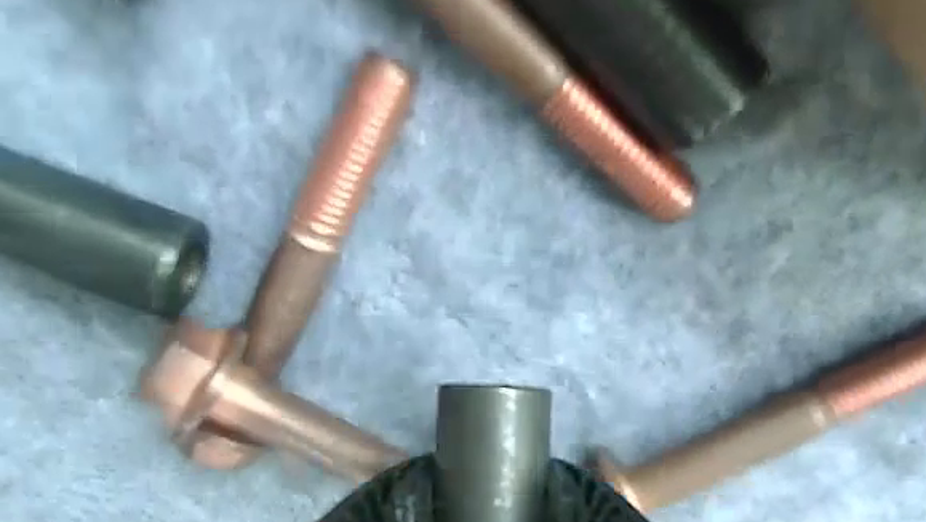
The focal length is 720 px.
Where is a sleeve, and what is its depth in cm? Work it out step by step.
Position in the image: (491, 429)
Edges: (437, 500), (544, 506)
Apparent size = sqrt((544 - 437)^2 + (506 - 500)^2) = 107 px
Real size: about 1.7 cm
Depth = focal length * real size / apparent size = 720 * 1.7 / 107 = 11.4 cm
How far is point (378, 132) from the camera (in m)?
0.108
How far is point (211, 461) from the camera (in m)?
0.130
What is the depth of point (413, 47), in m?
0.108
